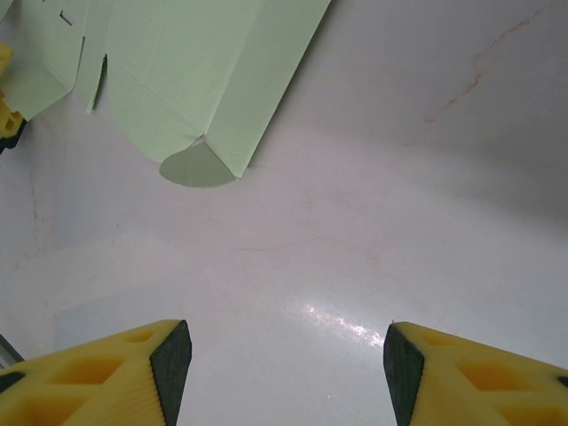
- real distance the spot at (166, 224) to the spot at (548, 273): 0.20 metres
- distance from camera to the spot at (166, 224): 0.23 metres
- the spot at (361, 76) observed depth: 0.15 metres
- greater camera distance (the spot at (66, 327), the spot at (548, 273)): the spot at (66, 327)
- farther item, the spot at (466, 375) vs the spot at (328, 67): the spot at (328, 67)
